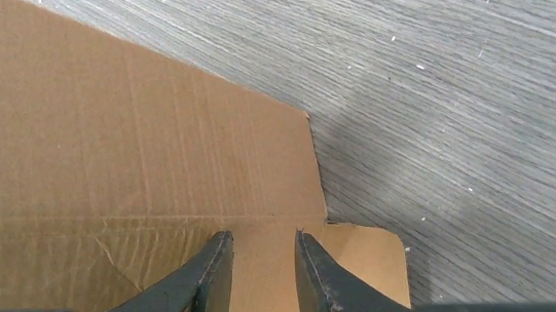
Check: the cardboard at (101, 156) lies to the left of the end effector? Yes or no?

yes

